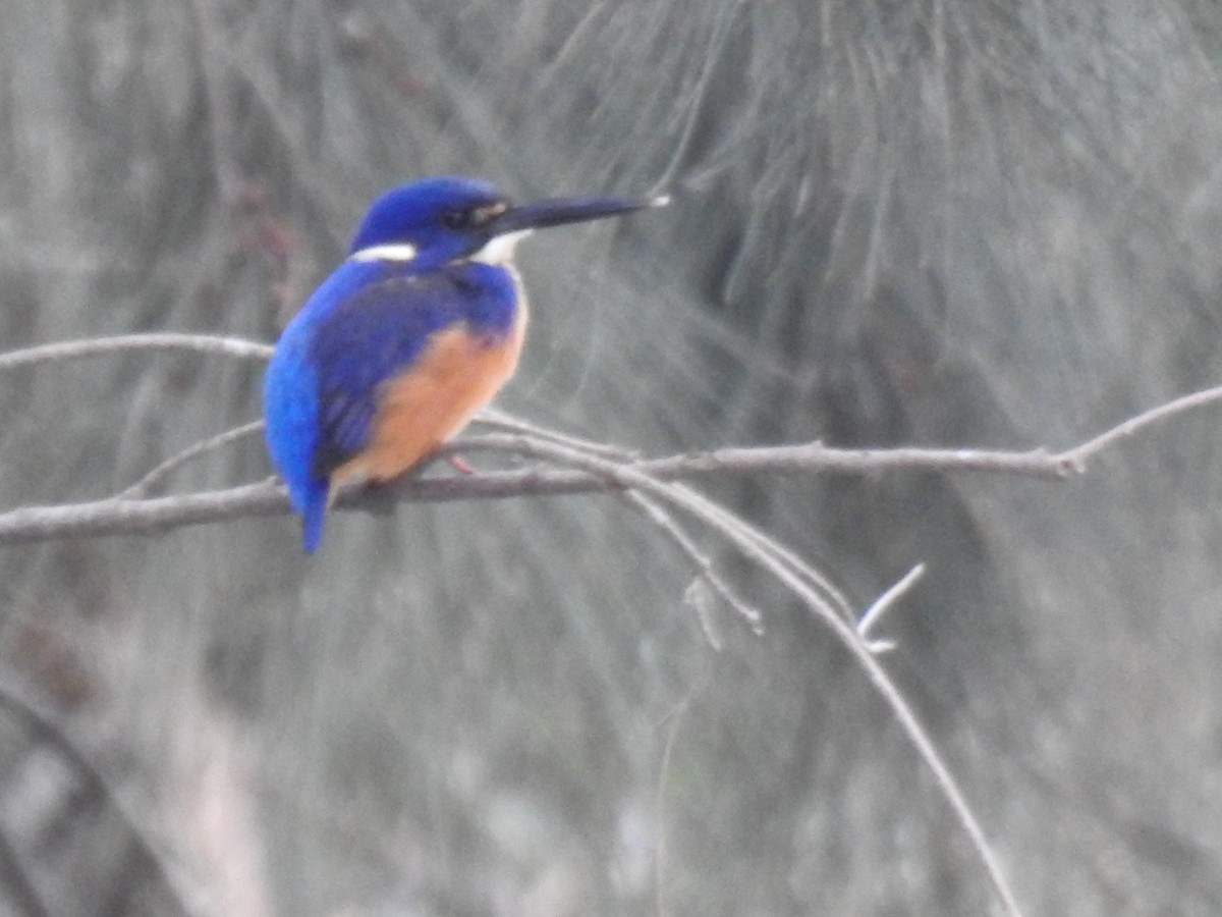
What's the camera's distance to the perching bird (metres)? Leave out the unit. 0.766
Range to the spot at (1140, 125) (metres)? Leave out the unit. 0.756
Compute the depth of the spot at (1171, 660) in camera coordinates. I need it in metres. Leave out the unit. 0.851
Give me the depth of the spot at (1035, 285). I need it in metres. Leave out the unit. 0.765
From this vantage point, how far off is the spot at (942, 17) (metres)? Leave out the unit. 0.736
